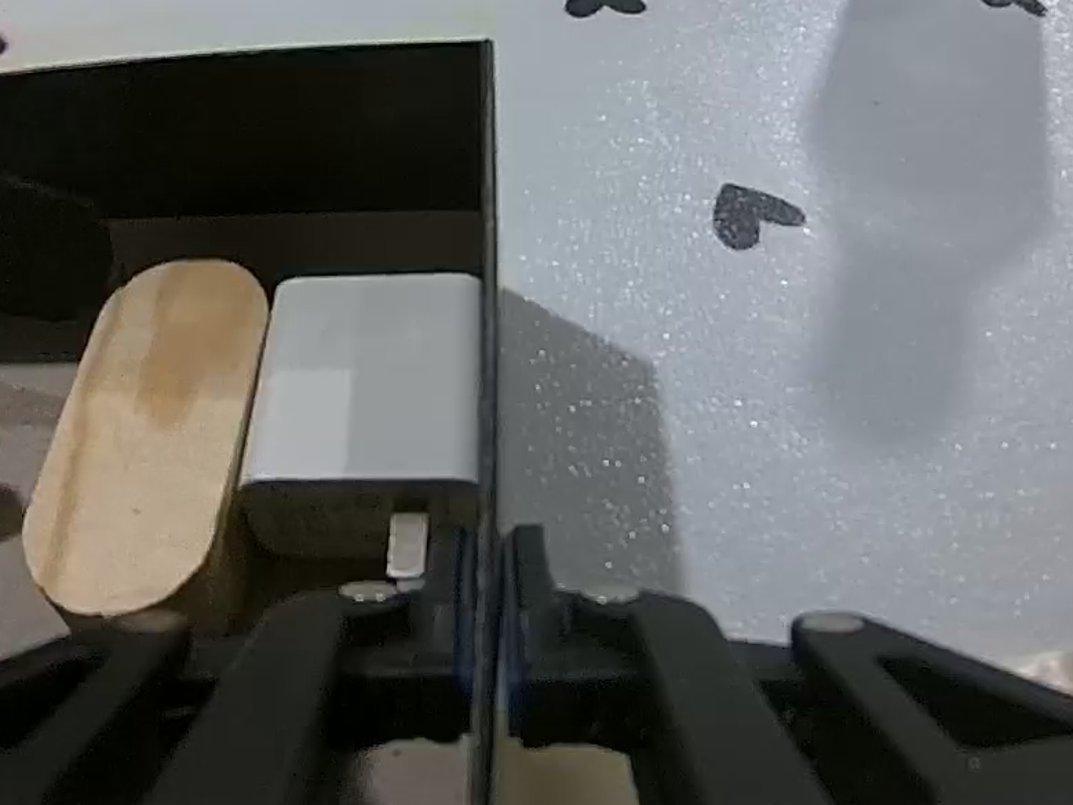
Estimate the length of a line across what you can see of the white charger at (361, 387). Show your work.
Physical span ≈ 5.6 cm
Endpoints: (358, 556), (363, 276)
Span in pixels = √((363 - 358)² + (556 - 276)²) = 280 px
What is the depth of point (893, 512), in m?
0.20
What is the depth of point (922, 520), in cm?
19.6
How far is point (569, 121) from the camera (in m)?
0.29
